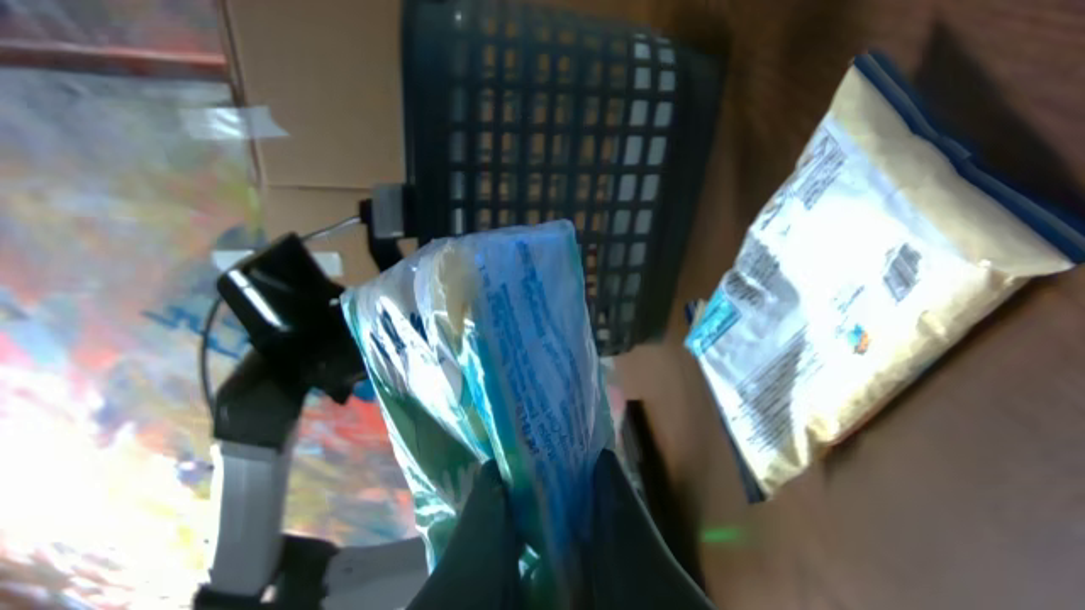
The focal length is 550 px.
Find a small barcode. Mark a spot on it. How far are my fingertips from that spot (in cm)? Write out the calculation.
Where the fingertips would meet: pixel (536, 504), depth ≈ 9.5 cm
Small barcode: pixel (902, 273), depth ≈ 21.9 cm
Ahead = object depth − fingertip depth = 21.9 − 9.5 = 12.4 cm
Right of the fingertips ≈ 14.7 cm
Down from the fingertips ≈ -4.6 cm
Distance = √(ahead² + right² + down²) = √(12.4² + 14.7² + (-4.6)²) = 19.8 cm
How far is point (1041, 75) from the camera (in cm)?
20.2
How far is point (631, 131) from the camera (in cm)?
48.6
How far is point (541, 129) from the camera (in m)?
0.477
